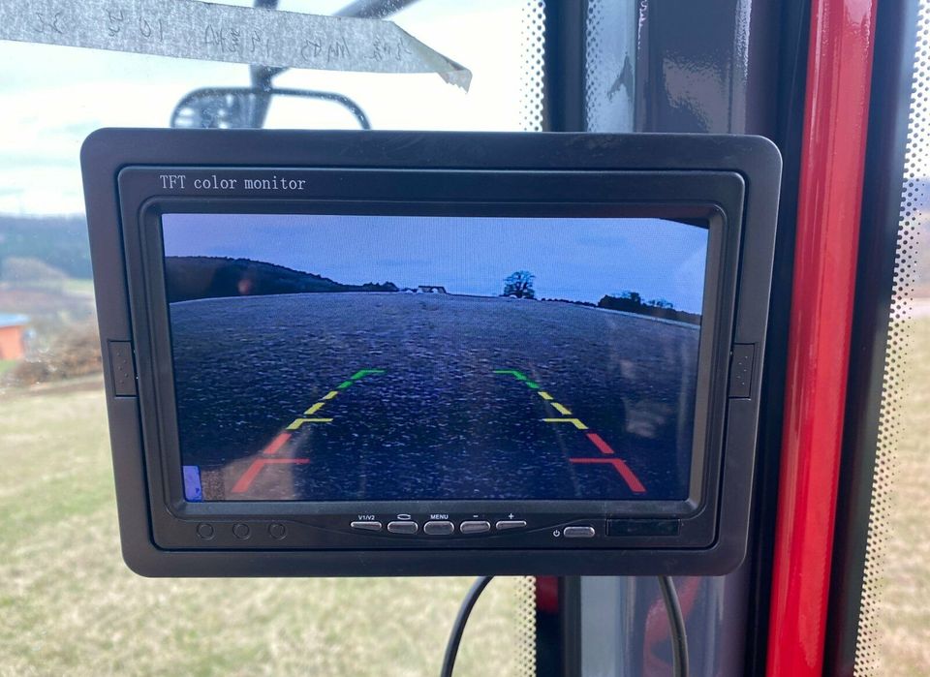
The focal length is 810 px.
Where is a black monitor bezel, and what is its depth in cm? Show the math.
Position in the image: (443, 189)
Edges: (104, 324), (758, 349)
Apparent size = √((758 − 104)² + (349 − 324)²) = 654 px
Real size ≈ 17.8 cm
Depth = focal length × real size / apparent size = 810 × 17.8 / 654 = 22.0 cm
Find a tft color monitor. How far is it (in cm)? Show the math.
Position in the image: (430, 348)
Edges: (101, 338), (759, 353)
Apparent size = √((759 − 101)² + (353 − 338)²) = 658 px
Real size ≈ 18.4 cm
Depth = focal length × real size / apparent size = 810 × 18.4 / 658 = 22.7 cm
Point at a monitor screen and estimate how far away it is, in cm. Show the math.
Position in the image: (433, 356)
Edges: (173, 353), (697, 356)
Apparent size = √((697 − 173)² + (356 − 353)²) = 524 px
Real size ≈ 14.7 cm
Depth = focal length × real size / apparent size = 810 × 14.7 / 524 = 22.7 cm
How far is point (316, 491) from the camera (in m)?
0.235
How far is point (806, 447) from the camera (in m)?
0.265
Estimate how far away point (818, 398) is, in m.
0.262
